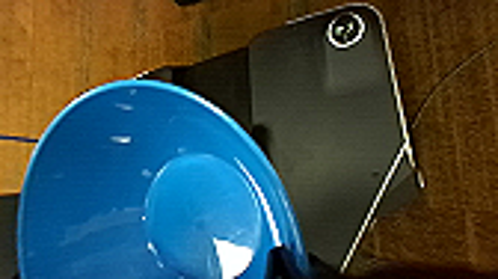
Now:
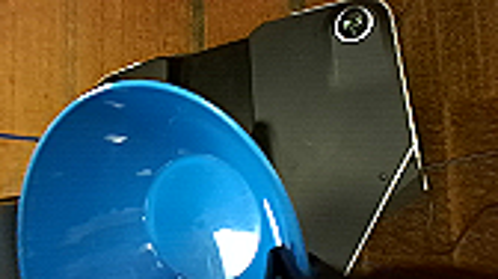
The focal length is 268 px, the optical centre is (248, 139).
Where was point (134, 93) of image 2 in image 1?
on the gripper
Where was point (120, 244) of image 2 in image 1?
moved
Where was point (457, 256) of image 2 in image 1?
out of view
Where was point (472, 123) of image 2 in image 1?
out of view
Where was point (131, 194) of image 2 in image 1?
moved
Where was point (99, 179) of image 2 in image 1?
moved
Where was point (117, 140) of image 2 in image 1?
moved
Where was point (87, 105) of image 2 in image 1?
on the gripper
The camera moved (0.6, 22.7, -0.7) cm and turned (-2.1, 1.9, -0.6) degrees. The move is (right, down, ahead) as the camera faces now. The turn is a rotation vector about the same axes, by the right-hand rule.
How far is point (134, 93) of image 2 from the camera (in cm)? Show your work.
In image 1: it moves with the camera, so can't triangulate
Depth by eye ~ 13.1 cm
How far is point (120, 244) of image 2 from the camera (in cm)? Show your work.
In image 1: it moved, so can't triangulate
Depth by eye ~ 17.4 cm
